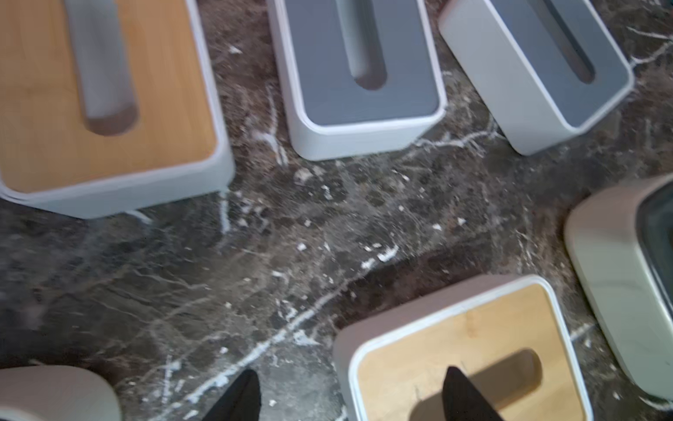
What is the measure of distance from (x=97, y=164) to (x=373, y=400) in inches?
8.44

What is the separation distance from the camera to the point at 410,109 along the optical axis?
231mm

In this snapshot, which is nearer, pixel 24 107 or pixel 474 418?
pixel 474 418

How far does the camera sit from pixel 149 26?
0.200 metres

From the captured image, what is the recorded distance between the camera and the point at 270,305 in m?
0.239

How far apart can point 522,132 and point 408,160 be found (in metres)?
0.124

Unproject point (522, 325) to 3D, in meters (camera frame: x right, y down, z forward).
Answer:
(0.144, 0.083, 0.220)

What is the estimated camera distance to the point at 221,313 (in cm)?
23.1

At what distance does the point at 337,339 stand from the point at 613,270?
26.4cm

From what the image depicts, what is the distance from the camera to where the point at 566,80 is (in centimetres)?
27.1

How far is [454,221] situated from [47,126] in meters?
0.310

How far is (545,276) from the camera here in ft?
0.988

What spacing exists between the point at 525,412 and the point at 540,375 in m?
0.028

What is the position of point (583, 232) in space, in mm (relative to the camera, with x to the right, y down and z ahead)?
(250, 21, 287)

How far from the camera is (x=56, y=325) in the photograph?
0.682ft

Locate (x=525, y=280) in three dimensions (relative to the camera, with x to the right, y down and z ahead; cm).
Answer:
(14.9, 5.2, 22.5)

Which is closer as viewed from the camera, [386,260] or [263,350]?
[263,350]

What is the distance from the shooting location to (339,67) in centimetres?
22.4

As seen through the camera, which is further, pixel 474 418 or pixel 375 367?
pixel 375 367

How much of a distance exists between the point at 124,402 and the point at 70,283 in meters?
0.087

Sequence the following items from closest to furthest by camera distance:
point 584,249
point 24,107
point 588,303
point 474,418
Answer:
point 474,418
point 24,107
point 584,249
point 588,303

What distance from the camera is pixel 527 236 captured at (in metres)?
0.305

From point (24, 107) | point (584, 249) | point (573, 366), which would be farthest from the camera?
point (584, 249)
